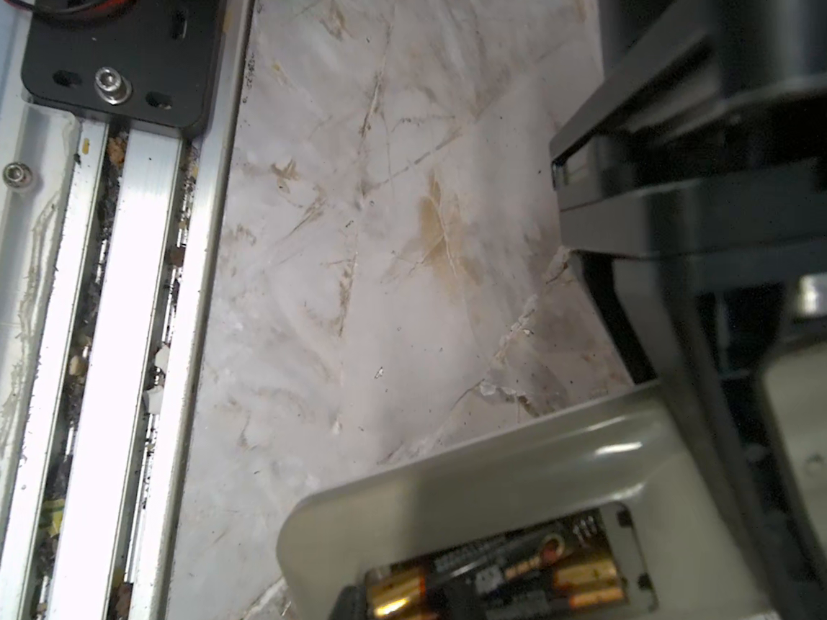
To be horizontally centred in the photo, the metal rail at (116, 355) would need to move right.
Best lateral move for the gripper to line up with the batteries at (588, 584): right.
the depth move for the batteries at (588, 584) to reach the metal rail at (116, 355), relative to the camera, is farther
